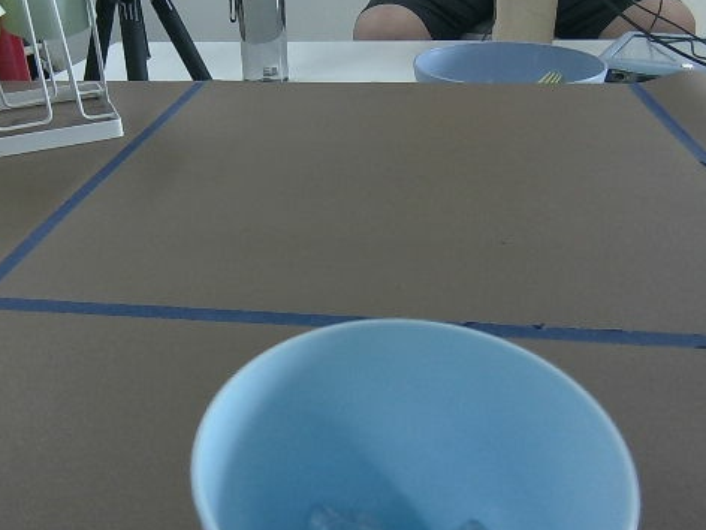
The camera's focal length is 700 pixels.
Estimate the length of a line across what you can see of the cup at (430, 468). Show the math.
Real size ≈ 8.6 cm
Edges: (192, 468), (633, 468)
Size in pixels = 633 − 192 = 441 px
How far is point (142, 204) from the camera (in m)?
0.434
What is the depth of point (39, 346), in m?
0.305
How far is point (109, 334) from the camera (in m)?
0.311
